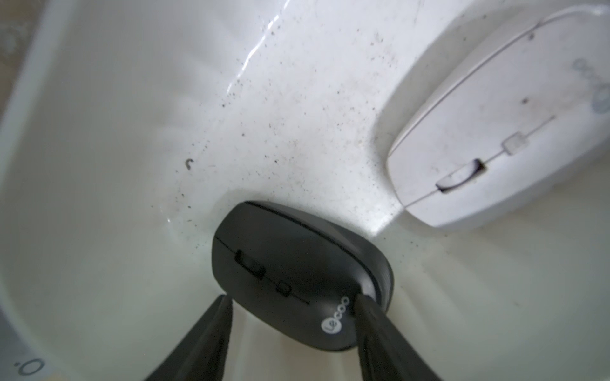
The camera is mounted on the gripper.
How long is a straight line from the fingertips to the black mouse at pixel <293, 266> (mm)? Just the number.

20

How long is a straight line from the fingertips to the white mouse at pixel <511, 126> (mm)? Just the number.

108

